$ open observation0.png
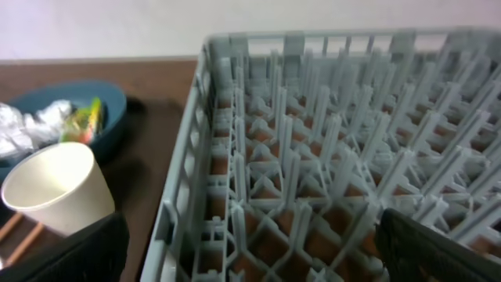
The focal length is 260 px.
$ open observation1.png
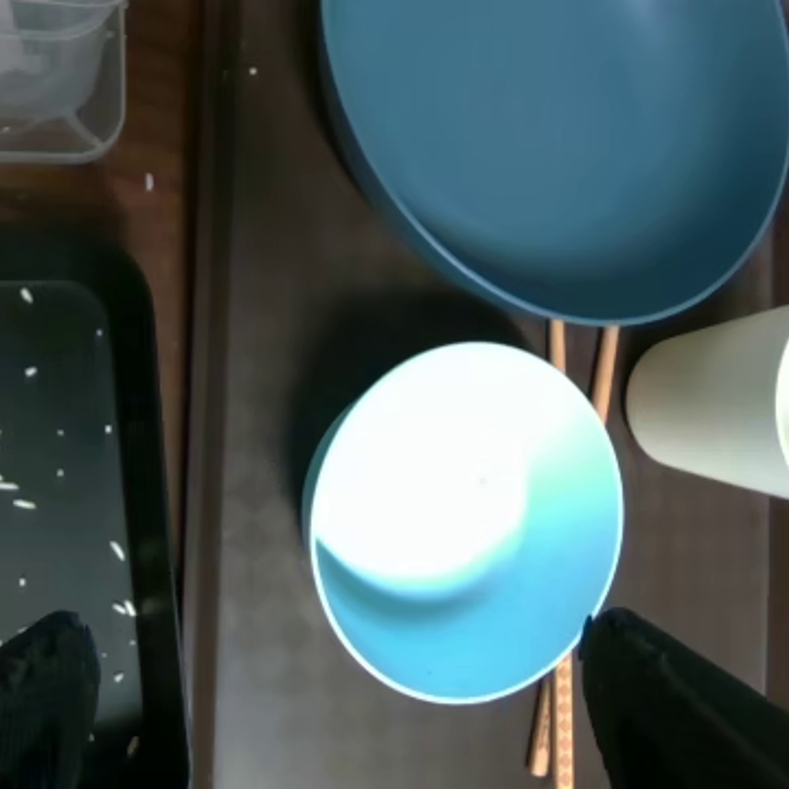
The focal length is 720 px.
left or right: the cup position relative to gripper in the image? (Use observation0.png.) left
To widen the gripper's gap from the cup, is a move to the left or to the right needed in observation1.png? left
